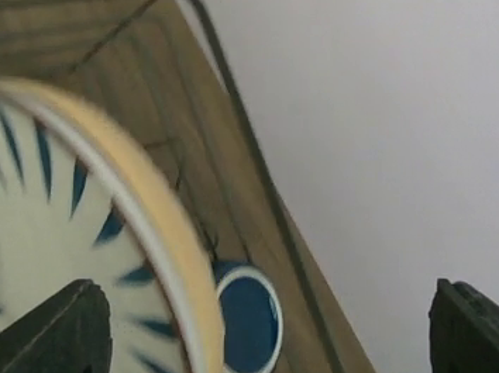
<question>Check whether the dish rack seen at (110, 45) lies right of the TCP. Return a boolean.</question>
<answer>False</answer>
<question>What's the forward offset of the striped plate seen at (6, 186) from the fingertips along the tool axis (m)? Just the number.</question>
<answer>0.140</answer>
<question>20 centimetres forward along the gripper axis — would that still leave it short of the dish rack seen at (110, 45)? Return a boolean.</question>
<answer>True</answer>
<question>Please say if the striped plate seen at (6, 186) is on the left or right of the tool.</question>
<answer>left</answer>
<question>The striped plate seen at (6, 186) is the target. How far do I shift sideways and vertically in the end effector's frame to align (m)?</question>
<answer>left 0.120; down 0.064</answer>
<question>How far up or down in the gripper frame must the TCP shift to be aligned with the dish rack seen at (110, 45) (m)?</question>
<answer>down 0.069</answer>
